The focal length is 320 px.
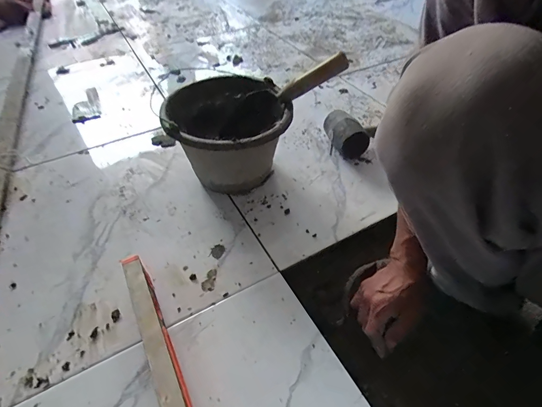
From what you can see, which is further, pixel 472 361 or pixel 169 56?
pixel 169 56

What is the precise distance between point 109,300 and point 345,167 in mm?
510

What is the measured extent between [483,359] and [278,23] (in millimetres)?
1317

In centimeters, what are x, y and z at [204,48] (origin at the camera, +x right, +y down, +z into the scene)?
(-23.9, -56.0, 116.1)

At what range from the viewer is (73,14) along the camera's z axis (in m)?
1.358

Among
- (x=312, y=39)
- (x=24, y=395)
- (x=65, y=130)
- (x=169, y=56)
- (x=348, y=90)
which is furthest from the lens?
(x=312, y=39)

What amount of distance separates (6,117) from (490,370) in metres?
1.067

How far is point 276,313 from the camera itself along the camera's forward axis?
475 mm

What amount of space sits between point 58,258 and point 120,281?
0.415ft

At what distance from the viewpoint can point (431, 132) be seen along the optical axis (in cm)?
21.1

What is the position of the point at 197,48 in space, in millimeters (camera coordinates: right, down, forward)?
(-264, -555, 1157)

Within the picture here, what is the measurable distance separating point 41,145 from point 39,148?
0.014 meters

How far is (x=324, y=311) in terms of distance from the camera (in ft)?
1.674

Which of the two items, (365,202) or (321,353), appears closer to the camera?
(321,353)

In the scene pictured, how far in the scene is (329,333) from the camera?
1.620 feet

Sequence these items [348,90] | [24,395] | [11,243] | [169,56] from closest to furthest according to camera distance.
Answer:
[24,395] < [11,243] < [348,90] < [169,56]

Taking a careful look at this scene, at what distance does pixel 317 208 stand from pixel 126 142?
1.599ft

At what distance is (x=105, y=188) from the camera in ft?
2.186

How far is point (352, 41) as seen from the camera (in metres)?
1.187

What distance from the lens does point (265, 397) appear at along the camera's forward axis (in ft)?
1.313

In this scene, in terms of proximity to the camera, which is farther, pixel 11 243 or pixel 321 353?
pixel 11 243

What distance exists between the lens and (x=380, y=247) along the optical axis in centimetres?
56.0

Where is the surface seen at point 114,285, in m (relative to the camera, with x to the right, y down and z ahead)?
(-0.247, 0.130, 0.509)
